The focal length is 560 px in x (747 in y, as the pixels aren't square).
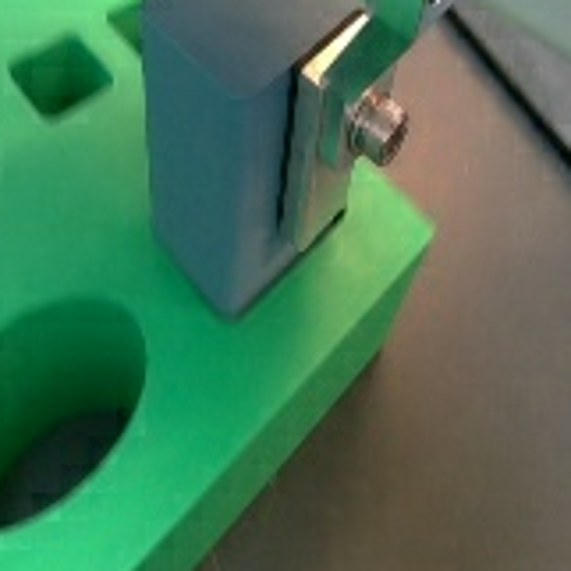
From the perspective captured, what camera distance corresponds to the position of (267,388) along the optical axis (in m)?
0.14

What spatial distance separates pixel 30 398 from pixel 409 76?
224 mm

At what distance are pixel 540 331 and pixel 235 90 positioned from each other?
0.17 meters

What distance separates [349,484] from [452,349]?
0.06m

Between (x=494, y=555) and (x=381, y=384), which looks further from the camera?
(x=381, y=384)

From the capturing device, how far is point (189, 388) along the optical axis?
0.14 metres

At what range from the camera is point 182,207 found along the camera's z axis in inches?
5.32

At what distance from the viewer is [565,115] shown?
0.936 feet

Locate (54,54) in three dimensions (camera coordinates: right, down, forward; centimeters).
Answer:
(-8.1, -6.1, 18.6)

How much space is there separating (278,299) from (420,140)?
5.77 inches

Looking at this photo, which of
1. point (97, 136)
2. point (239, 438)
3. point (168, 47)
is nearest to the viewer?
point (168, 47)

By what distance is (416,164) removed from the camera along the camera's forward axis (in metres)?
0.26

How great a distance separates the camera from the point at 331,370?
0.534 feet

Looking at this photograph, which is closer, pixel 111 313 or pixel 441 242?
pixel 111 313

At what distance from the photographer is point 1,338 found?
0.438ft

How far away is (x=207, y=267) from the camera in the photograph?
0.458 ft

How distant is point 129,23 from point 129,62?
3.1 cm

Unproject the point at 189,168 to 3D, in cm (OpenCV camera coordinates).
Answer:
(-2.2, -2.0, 12.4)

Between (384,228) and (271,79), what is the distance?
0.247ft

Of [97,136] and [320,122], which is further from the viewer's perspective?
[97,136]

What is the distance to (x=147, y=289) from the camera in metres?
0.15

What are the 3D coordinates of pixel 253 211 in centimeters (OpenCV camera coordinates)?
(-0.7, -1.3, 12.6)

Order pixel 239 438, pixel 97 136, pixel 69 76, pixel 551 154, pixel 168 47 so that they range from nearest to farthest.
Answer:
pixel 168 47 < pixel 239 438 < pixel 97 136 < pixel 69 76 < pixel 551 154
